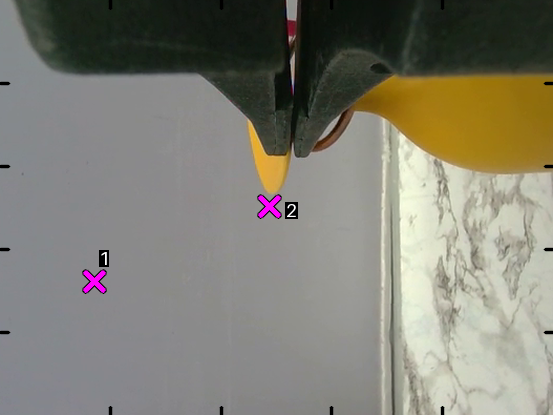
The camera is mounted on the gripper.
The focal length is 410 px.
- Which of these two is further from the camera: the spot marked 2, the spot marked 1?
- The more distant is the spot marked 2.
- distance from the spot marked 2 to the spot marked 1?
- Roughly 229 mm.
